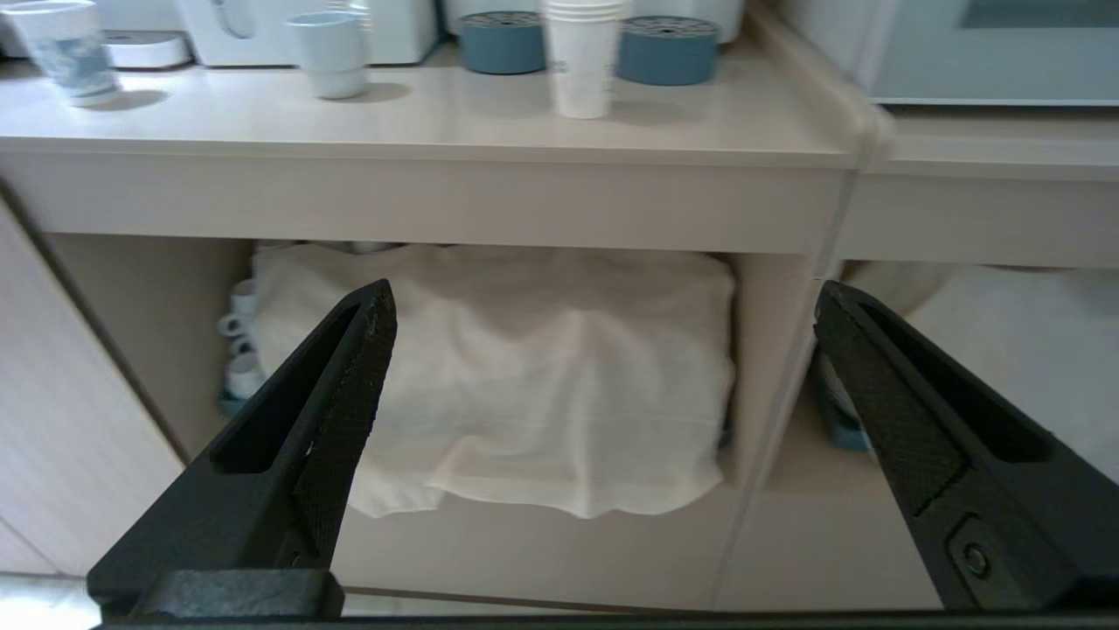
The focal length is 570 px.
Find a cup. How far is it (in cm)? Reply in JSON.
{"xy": [328, 40], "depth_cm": 57.2}
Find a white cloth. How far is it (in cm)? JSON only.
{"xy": [557, 383], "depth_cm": 77.8}
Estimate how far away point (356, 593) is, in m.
1.058
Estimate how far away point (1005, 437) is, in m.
0.089
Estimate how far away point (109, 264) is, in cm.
68.9
